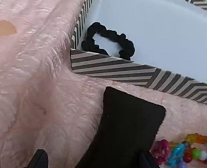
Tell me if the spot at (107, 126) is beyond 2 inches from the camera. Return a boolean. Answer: True
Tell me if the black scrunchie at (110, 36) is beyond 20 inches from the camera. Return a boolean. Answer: False
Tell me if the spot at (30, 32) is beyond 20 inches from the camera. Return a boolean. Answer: False
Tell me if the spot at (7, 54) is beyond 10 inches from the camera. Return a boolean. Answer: False
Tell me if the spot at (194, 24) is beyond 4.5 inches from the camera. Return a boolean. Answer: True
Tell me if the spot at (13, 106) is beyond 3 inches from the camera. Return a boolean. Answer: True
